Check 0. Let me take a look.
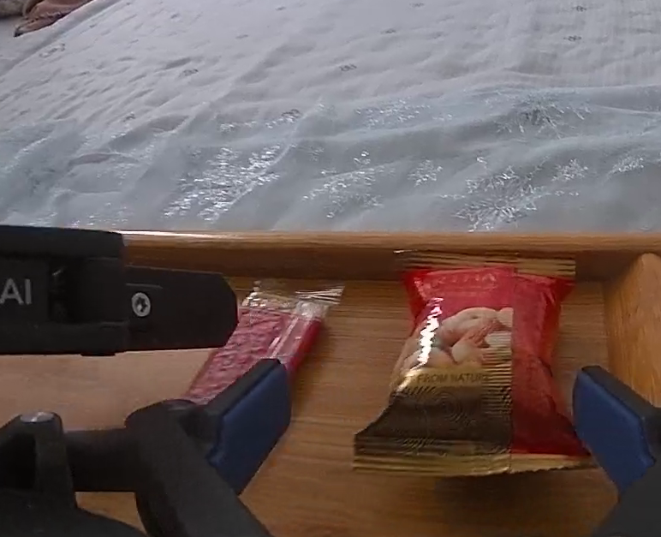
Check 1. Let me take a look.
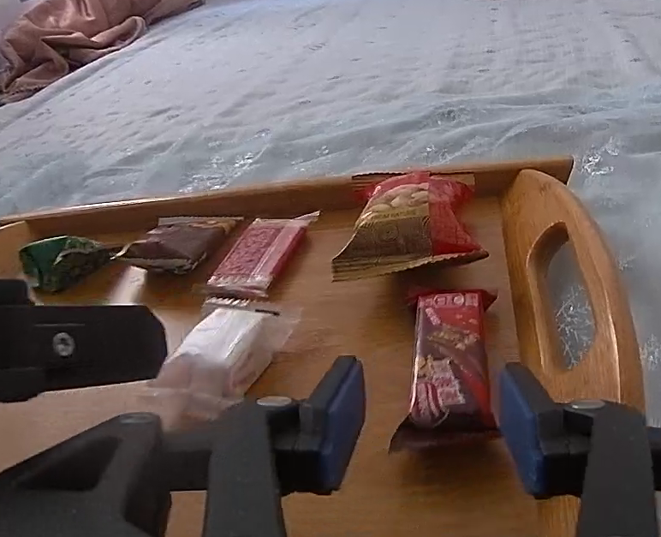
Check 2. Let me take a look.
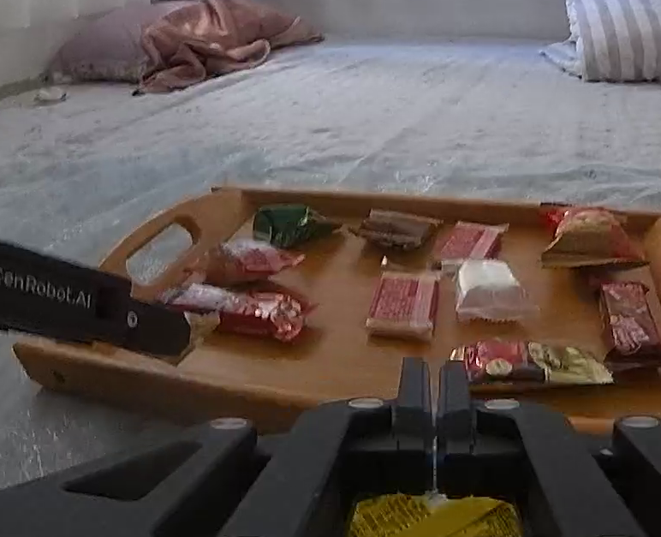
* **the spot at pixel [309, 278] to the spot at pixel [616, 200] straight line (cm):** 26
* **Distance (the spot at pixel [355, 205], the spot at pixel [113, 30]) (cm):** 108
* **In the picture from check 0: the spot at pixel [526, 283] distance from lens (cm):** 19
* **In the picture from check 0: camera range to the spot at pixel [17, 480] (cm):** 9
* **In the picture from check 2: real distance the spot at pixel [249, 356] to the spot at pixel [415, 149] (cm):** 39
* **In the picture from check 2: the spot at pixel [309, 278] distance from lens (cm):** 40
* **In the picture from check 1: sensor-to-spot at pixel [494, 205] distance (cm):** 32
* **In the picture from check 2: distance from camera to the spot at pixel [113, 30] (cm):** 130
